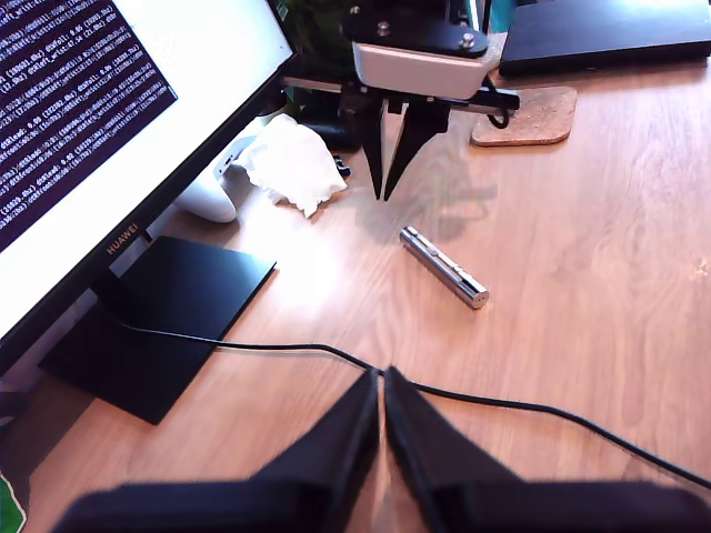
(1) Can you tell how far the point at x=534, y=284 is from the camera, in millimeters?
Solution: 398
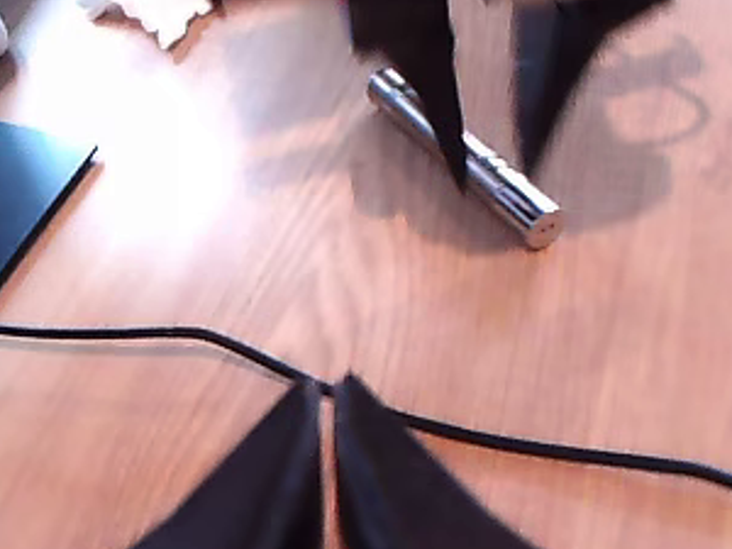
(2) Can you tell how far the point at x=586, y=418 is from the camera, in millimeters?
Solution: 360
